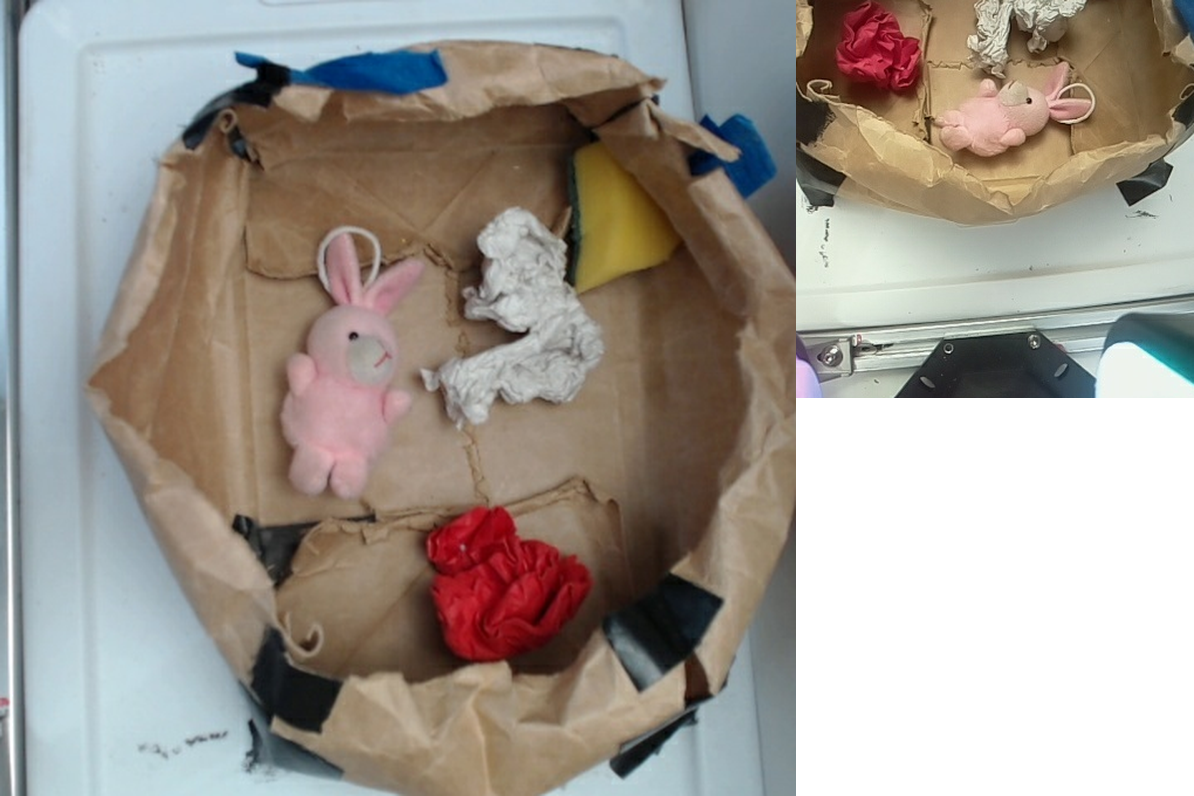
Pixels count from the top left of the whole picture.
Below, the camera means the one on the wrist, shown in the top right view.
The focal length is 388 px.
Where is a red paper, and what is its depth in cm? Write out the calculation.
Location: (878, 46)
Endpoints: (842, 36), (922, 56)
Apparent size = √((922 − 842)² + (56 − 36)²) = 82 px
Physical size ≈ 5.5 cm
Depth = focal length × physical size ÷ apparent size = 388 × 5.5 ÷ 82 = 26.0 cm
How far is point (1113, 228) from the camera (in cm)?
28.4
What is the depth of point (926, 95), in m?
0.285
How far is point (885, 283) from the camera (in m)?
0.287
